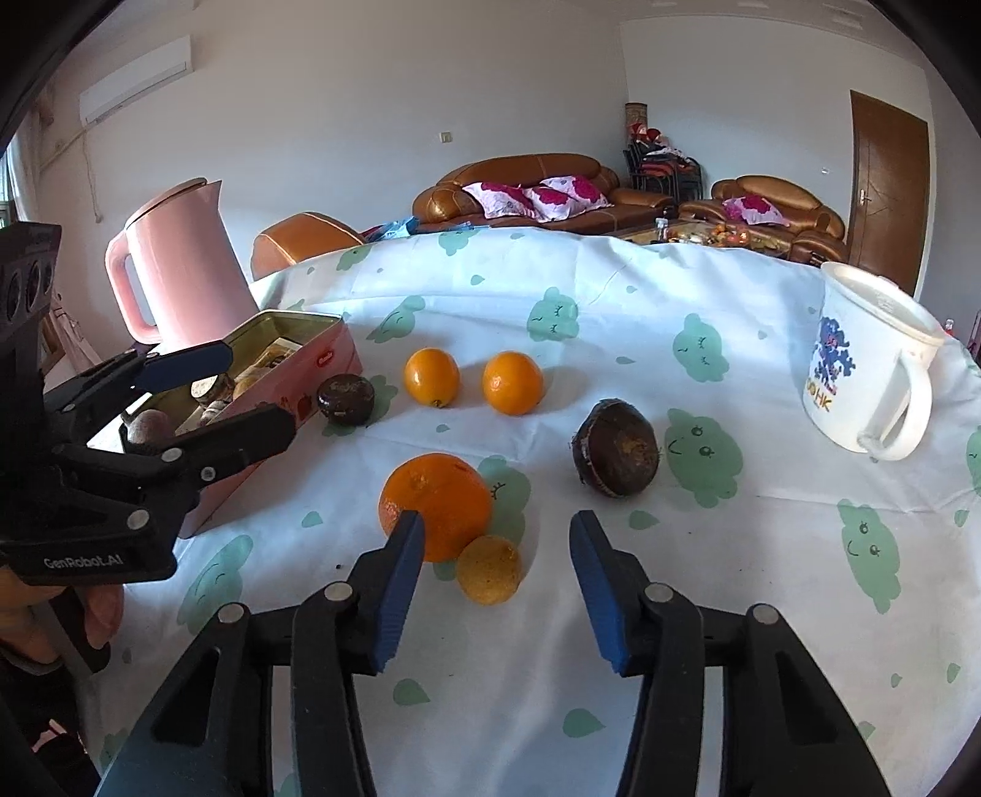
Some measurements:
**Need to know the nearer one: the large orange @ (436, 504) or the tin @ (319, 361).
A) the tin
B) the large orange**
B

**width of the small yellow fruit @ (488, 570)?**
0.025 metres.

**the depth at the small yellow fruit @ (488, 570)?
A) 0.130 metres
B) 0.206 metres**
A

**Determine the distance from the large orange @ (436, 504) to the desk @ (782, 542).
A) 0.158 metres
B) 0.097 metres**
A

